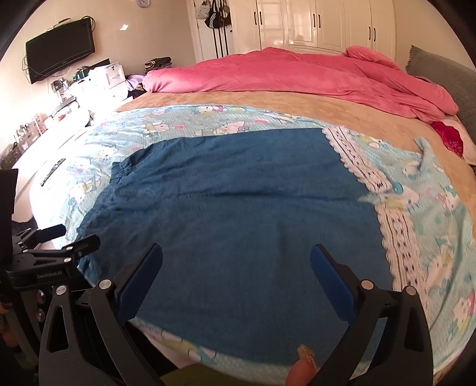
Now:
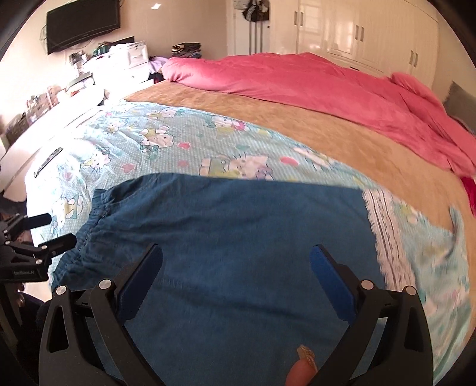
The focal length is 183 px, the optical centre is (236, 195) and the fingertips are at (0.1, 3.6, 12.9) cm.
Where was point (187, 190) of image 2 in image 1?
[188, 146]
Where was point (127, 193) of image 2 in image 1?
[141, 158]
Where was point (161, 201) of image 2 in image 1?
[171, 154]
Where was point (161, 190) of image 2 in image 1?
[170, 148]
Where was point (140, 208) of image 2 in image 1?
[155, 161]
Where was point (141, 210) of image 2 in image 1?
[156, 162]
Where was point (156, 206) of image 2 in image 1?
[167, 157]
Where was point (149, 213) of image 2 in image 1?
[162, 162]
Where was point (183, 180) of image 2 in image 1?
[184, 140]
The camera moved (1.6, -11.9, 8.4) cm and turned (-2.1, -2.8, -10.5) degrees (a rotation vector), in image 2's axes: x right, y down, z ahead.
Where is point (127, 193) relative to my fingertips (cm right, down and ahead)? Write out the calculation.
Same point in image 1: (141, 158)
Lens distortion: too large to triangulate
Depth ≈ 25.4 cm
Right of the camera ≈ -17.3 cm
Down from the camera ≈ -0.3 cm
From the fingertips = (right, down, depth) − fingertips = (-17.3, -0.3, 25.4) − (0.1, 3.6, 12.9) = (-17.4, -3.9, 12.5) cm
Would the fingertips close on that exact spot? no
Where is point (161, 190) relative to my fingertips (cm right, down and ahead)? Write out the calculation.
Same point in image 1: (170, 148)
Lens distortion: too large to triangulate
Depth ≈ 25.4 cm
Right of the camera ≈ -11.0 cm
Down from the camera ≈ -0.7 cm
From the fingertips = (right, down, depth) − fingertips = (-11.0, -0.7, 25.4) − (0.1, 3.6, 12.9) = (-11.1, -4.3, 12.5) cm
Would the fingertips close on that exact spot? no
